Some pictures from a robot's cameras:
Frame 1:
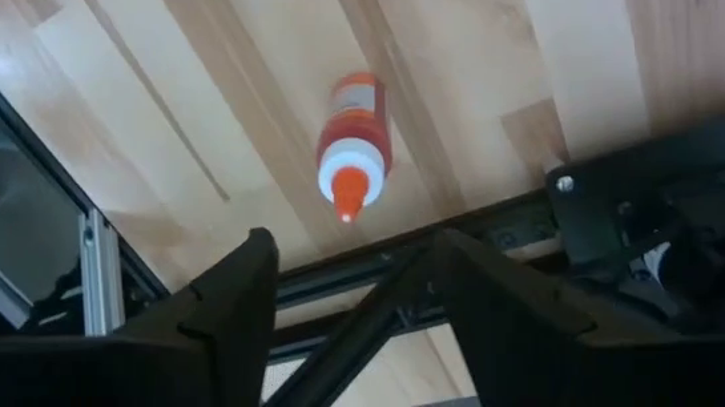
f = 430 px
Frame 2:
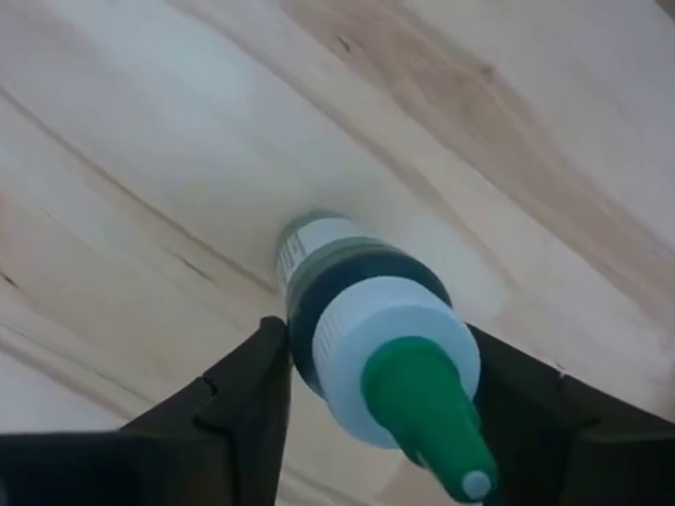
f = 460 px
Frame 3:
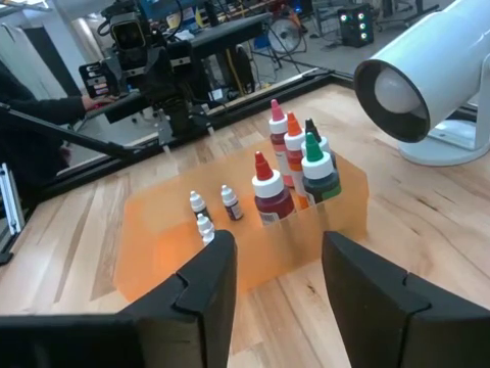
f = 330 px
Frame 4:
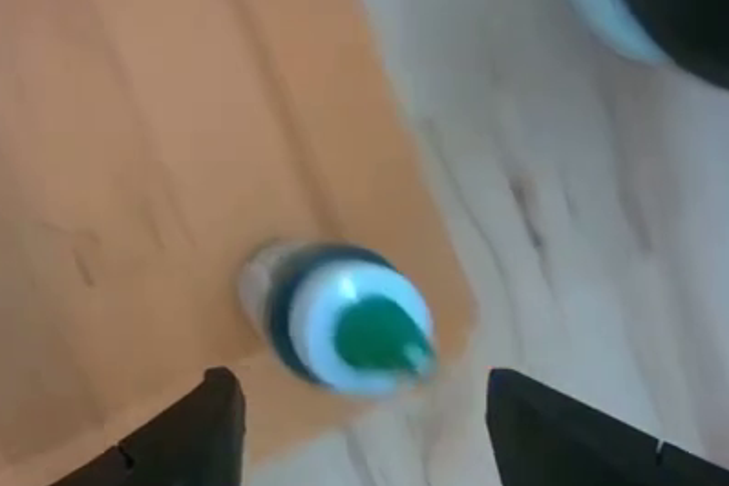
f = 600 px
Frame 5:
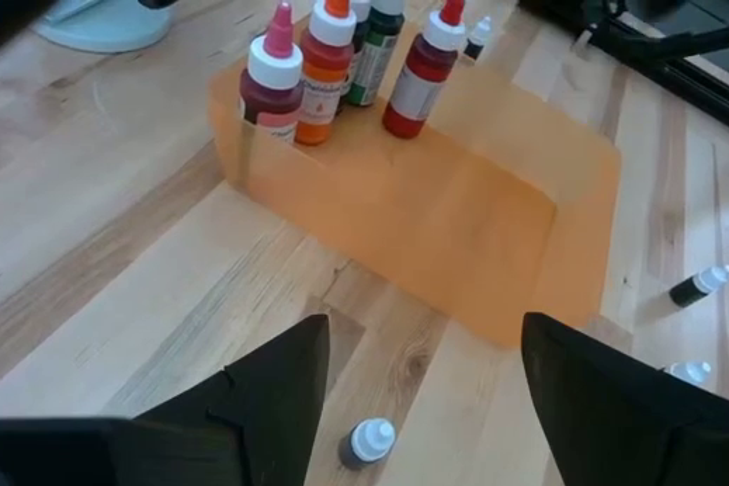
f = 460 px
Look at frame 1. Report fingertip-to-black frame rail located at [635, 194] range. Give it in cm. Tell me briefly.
About 21.4 cm.
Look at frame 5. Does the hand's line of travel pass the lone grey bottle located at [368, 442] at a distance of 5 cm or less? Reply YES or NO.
NO.
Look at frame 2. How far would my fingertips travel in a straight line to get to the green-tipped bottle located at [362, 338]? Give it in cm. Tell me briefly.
Around 3.6 cm, I'd say.
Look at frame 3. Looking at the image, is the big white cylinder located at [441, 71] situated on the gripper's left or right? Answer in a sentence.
It's right for the big white cylinder located at [441, 71].
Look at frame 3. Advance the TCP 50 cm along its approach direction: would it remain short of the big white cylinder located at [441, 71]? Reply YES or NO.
NO.
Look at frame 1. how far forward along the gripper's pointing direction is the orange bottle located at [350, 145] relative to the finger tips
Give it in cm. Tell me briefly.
7.8 cm more.
